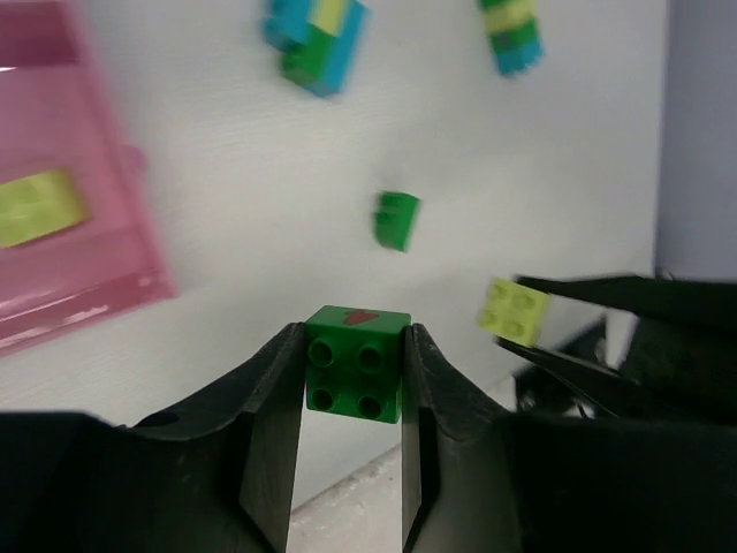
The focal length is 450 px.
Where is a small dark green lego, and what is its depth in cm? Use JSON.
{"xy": [354, 345], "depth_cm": 13.5}
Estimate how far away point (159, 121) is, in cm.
28.9
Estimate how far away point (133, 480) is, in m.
0.048
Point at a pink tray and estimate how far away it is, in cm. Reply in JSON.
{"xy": [81, 275], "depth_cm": 28.0}
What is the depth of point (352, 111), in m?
0.362
